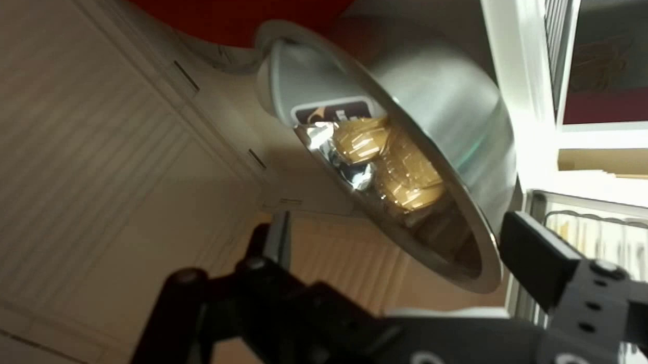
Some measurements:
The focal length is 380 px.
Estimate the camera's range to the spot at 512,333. I'd estimate 0.090 m.
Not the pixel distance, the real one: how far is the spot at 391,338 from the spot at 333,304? approx 0.017 m
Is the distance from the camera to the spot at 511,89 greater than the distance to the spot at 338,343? Yes
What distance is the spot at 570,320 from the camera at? 0.086 m or so.
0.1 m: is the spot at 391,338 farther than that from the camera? No
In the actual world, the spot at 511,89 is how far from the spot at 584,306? Estimated: 0.175 m.
